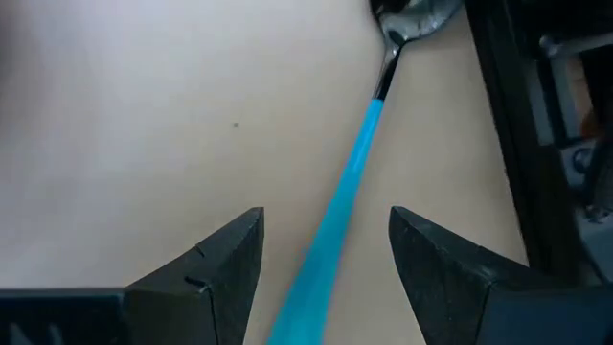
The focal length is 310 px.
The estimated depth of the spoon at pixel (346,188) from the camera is 13.0 centimetres.
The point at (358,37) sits 13.5 centimetres from the camera.
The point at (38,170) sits 11.2 centimetres from the camera.
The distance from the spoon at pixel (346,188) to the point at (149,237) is 7.9 centimetres.
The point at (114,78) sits 11.7 centimetres from the camera.
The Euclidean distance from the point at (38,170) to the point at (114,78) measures 4.3 centimetres.
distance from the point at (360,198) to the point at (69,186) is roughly 11.3 centimetres
